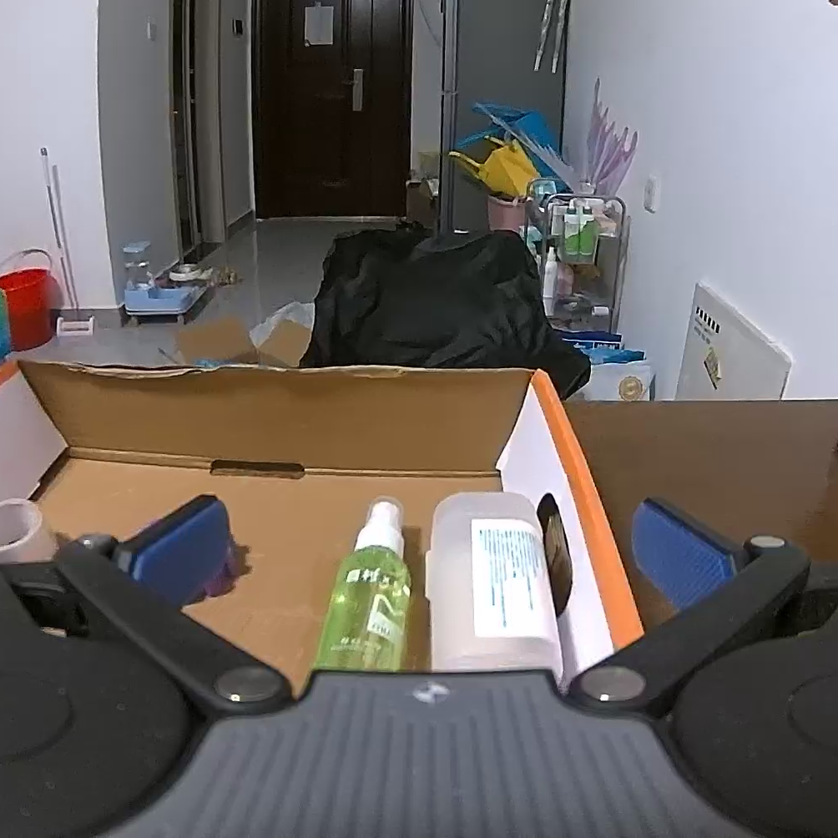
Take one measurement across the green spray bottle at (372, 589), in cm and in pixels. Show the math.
Real size ≈ 3.3 cm
Opposite edges: (334, 580), (411, 599)
Size in pixels = √((411 - 334)² + (599 - 580)²) = 79 px
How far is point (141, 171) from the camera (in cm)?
270.7
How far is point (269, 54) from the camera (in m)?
4.067
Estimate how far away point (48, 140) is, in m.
2.184
